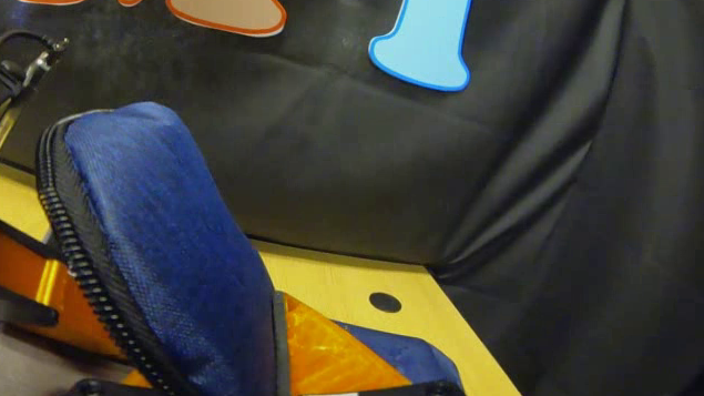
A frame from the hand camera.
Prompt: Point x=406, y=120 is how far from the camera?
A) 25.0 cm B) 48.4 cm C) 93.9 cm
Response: B) 48.4 cm

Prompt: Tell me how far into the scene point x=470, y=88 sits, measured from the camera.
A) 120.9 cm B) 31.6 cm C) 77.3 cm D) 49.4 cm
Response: D) 49.4 cm

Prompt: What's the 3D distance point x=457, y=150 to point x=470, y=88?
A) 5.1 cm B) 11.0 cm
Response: B) 11.0 cm

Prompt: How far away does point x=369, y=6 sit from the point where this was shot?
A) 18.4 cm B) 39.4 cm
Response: B) 39.4 cm

